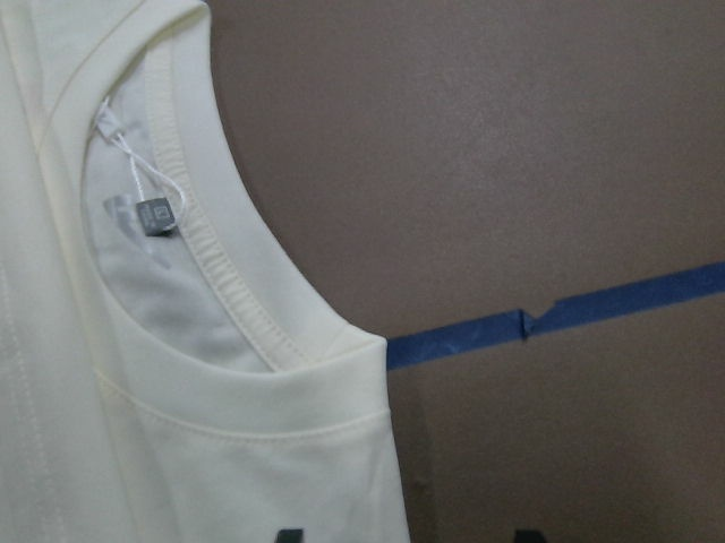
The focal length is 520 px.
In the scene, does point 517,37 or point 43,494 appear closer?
point 43,494

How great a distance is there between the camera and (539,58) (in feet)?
0.678

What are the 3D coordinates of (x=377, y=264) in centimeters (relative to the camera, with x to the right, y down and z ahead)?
(0.5, -0.2, 18.5)

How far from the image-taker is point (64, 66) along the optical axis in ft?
0.748

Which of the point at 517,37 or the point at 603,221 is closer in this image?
the point at 603,221

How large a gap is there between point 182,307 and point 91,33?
139mm

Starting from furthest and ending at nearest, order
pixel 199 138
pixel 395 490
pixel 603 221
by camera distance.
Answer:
pixel 199 138 → pixel 603 221 → pixel 395 490

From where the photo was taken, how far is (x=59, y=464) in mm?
170

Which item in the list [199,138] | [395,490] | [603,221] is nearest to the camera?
[395,490]

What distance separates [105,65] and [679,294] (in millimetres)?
242

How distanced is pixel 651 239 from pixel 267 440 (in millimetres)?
145

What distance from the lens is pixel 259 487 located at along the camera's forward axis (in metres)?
0.161

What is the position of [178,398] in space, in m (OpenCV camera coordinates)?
(-0.062, 0.043, 0.174)

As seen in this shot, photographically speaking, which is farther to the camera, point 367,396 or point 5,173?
point 5,173

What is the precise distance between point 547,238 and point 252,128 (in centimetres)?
12.0

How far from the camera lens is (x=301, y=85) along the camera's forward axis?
0.698 ft

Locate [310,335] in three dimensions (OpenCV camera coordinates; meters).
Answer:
(-0.018, 0.022, 0.178)

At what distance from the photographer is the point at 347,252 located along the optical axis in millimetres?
188

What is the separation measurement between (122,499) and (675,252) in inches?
7.77

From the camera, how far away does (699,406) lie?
16.1 cm

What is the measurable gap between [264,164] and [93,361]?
94 millimetres

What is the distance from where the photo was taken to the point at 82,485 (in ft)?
0.548

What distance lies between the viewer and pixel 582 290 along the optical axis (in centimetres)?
17.6
